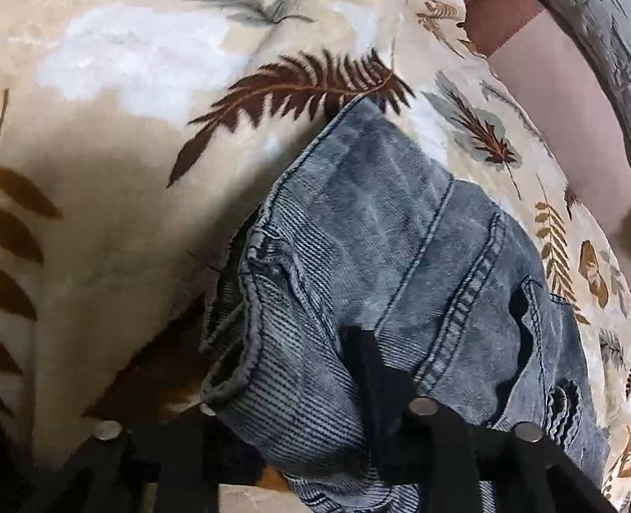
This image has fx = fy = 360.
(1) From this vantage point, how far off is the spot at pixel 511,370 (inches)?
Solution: 6.0
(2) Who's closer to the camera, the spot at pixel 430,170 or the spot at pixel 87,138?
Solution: spot at pixel 87,138
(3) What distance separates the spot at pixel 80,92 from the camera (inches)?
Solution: 4.4
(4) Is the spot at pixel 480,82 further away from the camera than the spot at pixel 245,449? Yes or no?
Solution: yes
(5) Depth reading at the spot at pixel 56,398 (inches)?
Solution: 3.4
